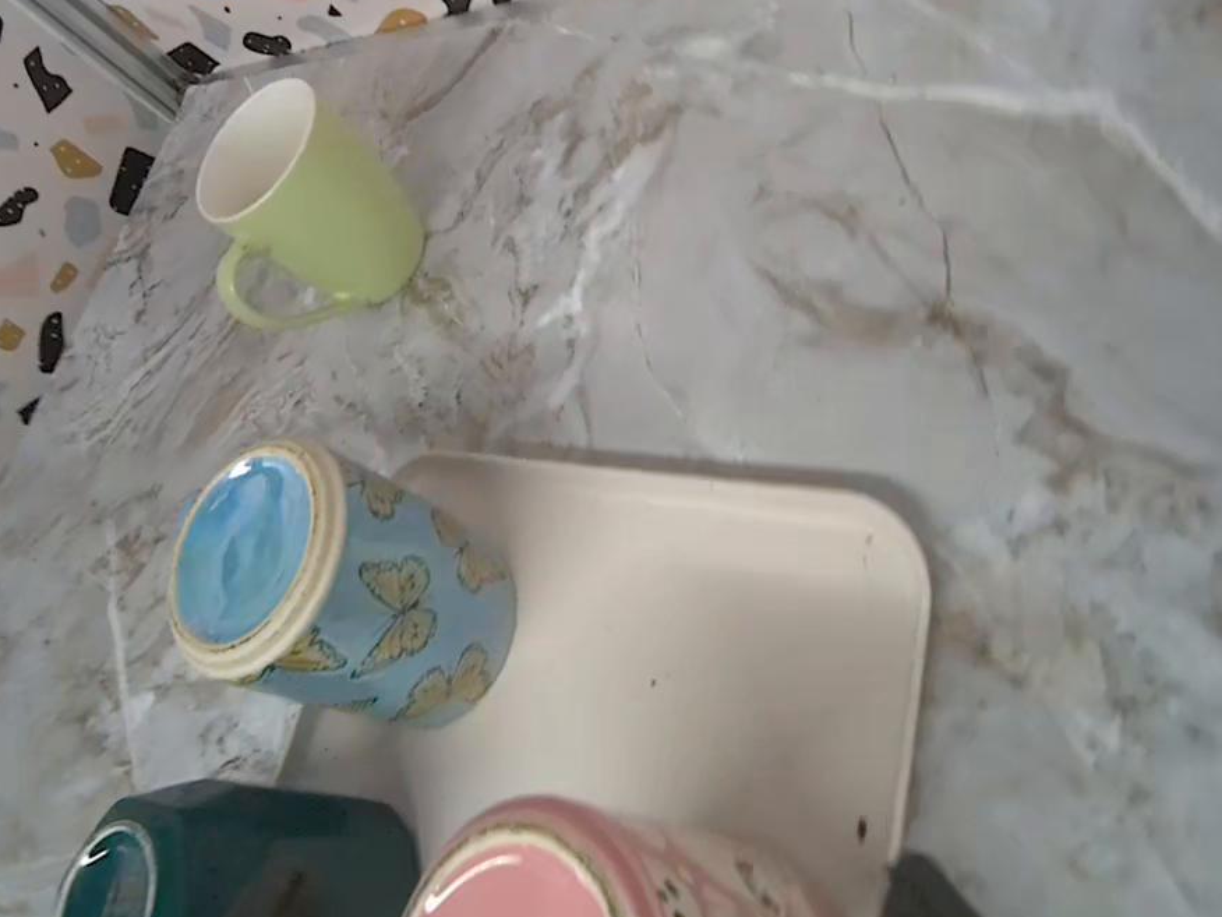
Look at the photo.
[request] In a nearest-first ordering of the teal mug near column 177, row 853 and the green mug near column 299, row 190 by distance from the camera, would placing the green mug near column 299, row 190 second be correct or wrong?
[reply] correct
[request] Measuring in pixels up from the bottom edge of the photo, is the blue butterfly mug near column 345, row 603 at a greater height than the teal mug near column 177, row 853?
[reply] yes
